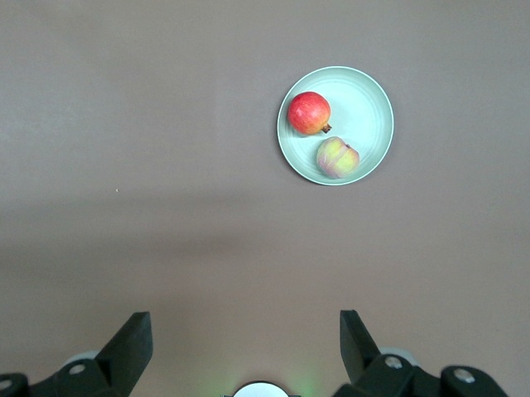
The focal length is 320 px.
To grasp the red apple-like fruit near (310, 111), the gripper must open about 7.5cm.
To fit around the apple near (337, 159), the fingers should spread 7.6cm.
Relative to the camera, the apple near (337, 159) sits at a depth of 57.6cm.
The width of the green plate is 22.1cm.
